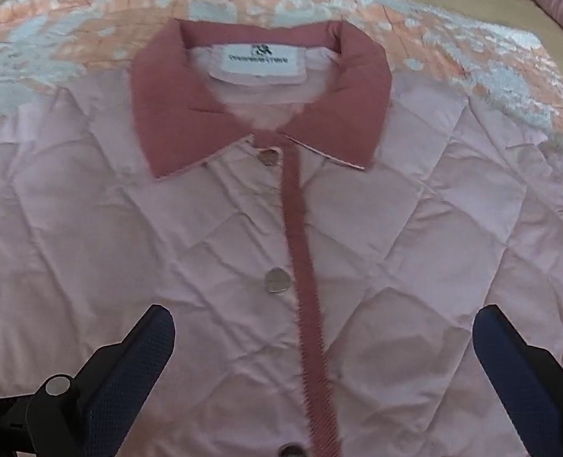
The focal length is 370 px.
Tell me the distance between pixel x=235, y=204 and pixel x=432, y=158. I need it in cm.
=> About 15.1 centimetres apart.
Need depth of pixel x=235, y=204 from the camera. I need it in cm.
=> Estimated at 23.6 centimetres.
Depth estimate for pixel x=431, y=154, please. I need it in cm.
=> Approximately 26.2 centimetres.
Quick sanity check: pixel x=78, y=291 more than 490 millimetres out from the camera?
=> No
